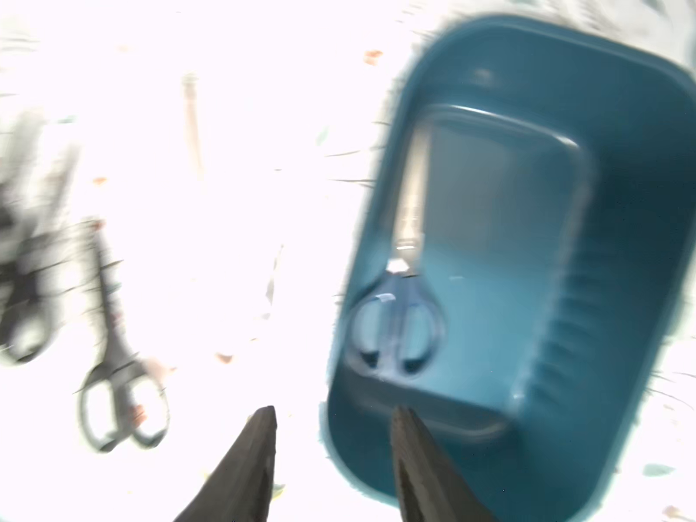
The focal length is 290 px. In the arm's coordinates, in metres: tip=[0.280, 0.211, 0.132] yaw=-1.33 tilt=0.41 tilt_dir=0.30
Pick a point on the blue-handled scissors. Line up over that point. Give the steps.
Blue-handled scissors: at (398, 301)
Where the gripper would land: (342, 349)
Error right in the image ≈ 0.039 m
Error up in the image ≈ 0.014 m
Image right, in the arm's axes = (cos(yaw), sin(yaw)) = (cos(-1.33), sin(-1.33)) = (0.238, -0.971)
Image up, in the arm's axes = (-sin(yaw), cos(yaw)) = (0.971, 0.238)
Move = error right · image right + error up · image up = 0.039 · (0.238, -0.971) + 0.014 · (0.971, 0.238) = (0.023, -0.035) m
New position = tip + move = (0.280, 0.211) + (0.023, -0.035) = (0.303, 0.176) m
Length of the move = √(0.023² + (-0.035)²) = 0.042 m
Lined up already (within 0.02 m)? 0.042 ≥ 0.02, so no
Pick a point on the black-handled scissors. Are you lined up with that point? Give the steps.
Black-handled scissors: at (119, 368)
Where the gripper would land: (342, 349)
Error right in the image ≈ -0.180 m
Error up in the image ≈ -0.041 m
Image right, in the arm's axes = (cos(yaw), sin(yaw)) = (cos(-1.33), sin(-1.33)) = (0.238, -0.971)
Image up, in the arm's axes = (-sin(yaw), cos(yaw)) = (0.971, 0.238)
Move = error right · image right + error up · image up = -0.180 · (0.238, -0.971) + (-0.041) · (0.971, 0.238) = (-0.083, 0.165) m
New position = tip + move = (0.280, 0.211) + (-0.083, 0.165) = (0.197, 0.376) m
Length of the move = √((-0.083)² + 0.165²) = 0.185 m
Lined up (within 0.02 m)? 0.185 ≥ 0.02, so no
